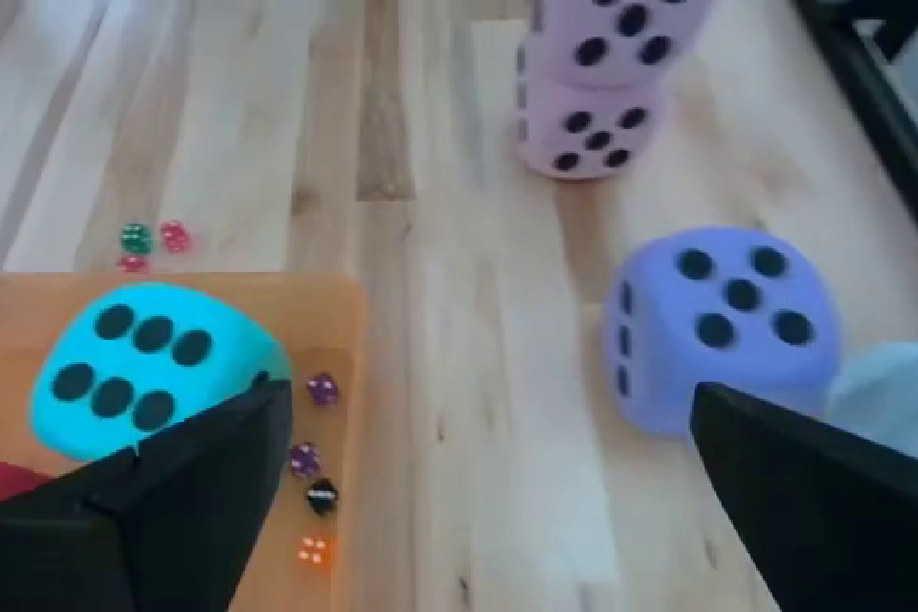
Which direction, left or right, is a sideways-moving arm going if it passes over the red die at [175, 237] before the purple die at [719, 308]? Answer in JSON.
Answer:
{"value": "right"}
Viewed from the camera, which direction does the teal die at [160, 351] move if it trades places with the purple die at [719, 308]: right or left? Answer in JSON.
Answer:
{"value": "right"}
If a finger tracing straight across the picture must touch the pink die at [614, 39] before the red die at [175, 237], does it start from the left or right? Answer in JSON.
Answer:
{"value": "right"}
Should I tell a person facing the camera to turn to their left from the teal die at [160, 351] to find the pink die at [614, 39]? Answer in JSON.
Answer:
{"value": "yes"}
Does the red die at [175, 237] miss out on being the more distant of it and the teal die at [160, 351] from the lens? Answer in JSON.
Answer:
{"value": "no"}
